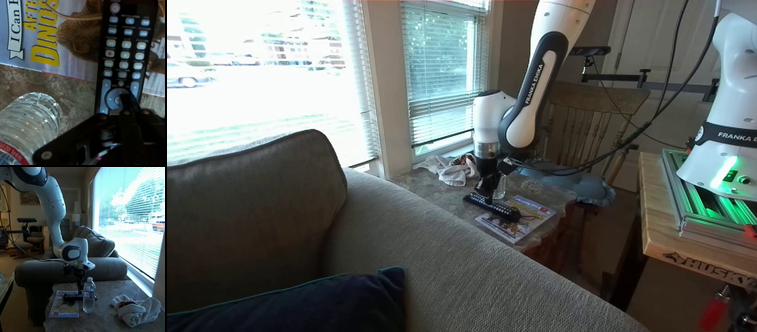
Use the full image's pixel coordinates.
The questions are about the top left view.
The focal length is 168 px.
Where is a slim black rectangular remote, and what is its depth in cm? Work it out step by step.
Pixel: (124, 59)
Opposite edges: (99, 54), (148, 58)
Apparent span = √((148 - 99)² + (58 - 54)²) = 49 px
Real span ≈ 4.7 cm
Distance = focal length · real span / apparent span = 168 · 4.7 / 49 = 16.1 cm
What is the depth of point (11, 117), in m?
0.153
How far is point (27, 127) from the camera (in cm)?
14.9
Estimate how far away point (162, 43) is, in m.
0.178
